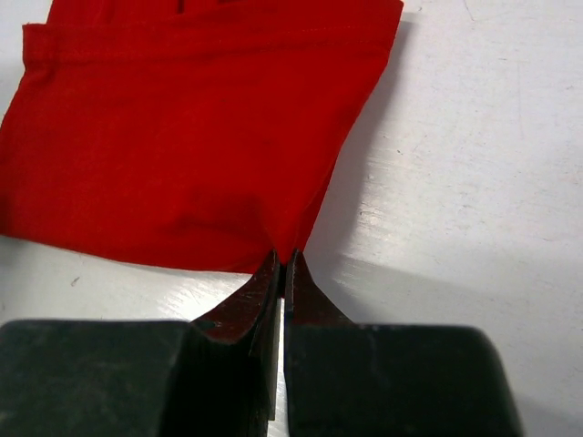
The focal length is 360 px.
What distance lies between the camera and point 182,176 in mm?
174

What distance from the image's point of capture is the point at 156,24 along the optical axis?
8.04 inches

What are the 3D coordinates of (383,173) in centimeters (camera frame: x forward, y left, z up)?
(15.1, -3.5, 1.8)

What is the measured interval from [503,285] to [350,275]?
0.056m

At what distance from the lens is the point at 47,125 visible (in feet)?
0.738

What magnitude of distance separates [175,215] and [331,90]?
3.60 inches

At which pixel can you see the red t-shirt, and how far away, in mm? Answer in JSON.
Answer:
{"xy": [191, 137], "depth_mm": 179}

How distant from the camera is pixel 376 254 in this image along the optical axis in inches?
5.69

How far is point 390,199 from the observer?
147 millimetres

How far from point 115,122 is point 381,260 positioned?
0.552 feet

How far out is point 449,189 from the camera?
140 mm

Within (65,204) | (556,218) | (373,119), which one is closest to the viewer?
(556,218)

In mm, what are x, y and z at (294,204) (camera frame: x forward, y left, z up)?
(148, 2, 5)

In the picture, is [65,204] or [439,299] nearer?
[439,299]

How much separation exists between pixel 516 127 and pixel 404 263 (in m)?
0.068

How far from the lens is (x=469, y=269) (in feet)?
0.431

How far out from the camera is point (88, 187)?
0.658ft

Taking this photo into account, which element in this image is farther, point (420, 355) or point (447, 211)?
point (447, 211)
